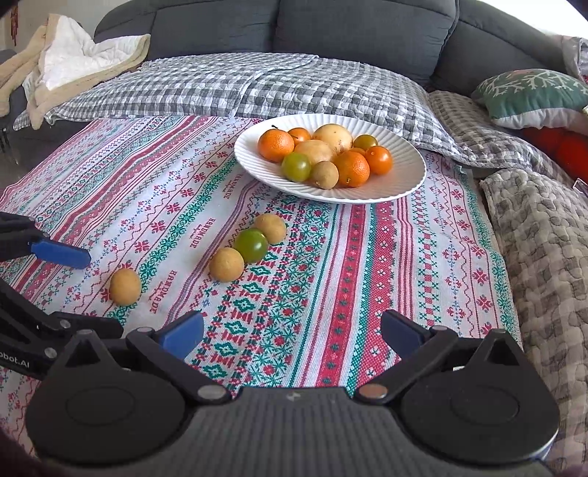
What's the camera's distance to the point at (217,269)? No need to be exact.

approximately 19 centimetres

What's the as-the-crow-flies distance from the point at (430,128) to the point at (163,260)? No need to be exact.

approximately 39 centimetres

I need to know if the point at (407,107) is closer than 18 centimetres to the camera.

nope

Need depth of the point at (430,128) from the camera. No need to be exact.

approximately 34 centimetres

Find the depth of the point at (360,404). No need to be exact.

approximately 5 centimetres

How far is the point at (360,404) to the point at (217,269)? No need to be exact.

approximately 16 centimetres

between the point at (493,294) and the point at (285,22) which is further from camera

the point at (285,22)

